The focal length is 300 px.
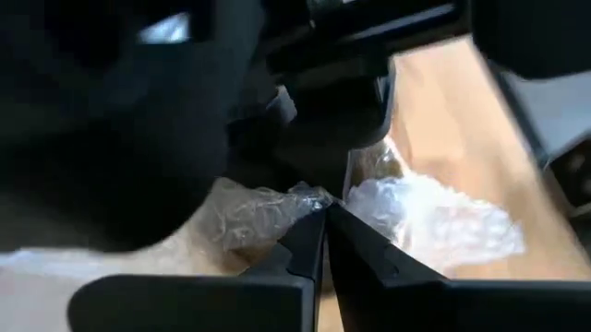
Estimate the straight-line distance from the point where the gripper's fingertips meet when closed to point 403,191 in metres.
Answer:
0.04

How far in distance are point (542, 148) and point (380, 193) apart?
8.05 inches

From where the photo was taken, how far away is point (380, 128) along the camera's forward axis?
0.09m

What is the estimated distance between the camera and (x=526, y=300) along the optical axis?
0.04 meters

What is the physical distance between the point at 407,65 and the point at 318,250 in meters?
0.28

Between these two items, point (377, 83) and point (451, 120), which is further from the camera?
point (451, 120)

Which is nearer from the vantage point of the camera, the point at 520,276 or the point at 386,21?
the point at 386,21

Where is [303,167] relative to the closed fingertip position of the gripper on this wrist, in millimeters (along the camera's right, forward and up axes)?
(-8, 1, 19)

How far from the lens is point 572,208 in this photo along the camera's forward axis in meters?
0.21

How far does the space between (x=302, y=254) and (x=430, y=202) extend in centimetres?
8.4

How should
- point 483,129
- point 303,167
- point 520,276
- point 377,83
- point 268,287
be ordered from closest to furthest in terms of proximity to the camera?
point 268,287 < point 377,83 < point 303,167 < point 520,276 < point 483,129

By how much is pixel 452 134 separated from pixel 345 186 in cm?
17.8

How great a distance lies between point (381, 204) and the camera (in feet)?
0.38

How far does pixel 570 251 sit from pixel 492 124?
0.361ft

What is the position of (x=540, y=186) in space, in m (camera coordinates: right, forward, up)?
(0.180, 0.220, -0.014)

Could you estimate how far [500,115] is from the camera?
25.7cm

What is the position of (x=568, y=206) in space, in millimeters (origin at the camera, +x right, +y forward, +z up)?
(193, 211, -27)

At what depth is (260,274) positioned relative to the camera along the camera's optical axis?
0.06 metres

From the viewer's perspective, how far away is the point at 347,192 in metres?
0.12

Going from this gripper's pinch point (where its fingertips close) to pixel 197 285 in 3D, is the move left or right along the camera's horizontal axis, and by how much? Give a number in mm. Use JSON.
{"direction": "left", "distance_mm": 22}

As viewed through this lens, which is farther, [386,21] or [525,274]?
[525,274]

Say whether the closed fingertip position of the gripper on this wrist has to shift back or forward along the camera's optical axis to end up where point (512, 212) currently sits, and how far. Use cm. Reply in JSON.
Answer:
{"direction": "forward", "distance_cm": 10.1}

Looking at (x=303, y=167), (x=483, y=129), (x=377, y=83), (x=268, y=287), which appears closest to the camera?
(x=268, y=287)

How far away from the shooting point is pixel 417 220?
12.3cm

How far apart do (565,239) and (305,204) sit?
0.20 m

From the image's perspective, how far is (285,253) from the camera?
0.221 ft

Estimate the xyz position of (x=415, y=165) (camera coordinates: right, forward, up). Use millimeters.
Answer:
(91, 233, 2)
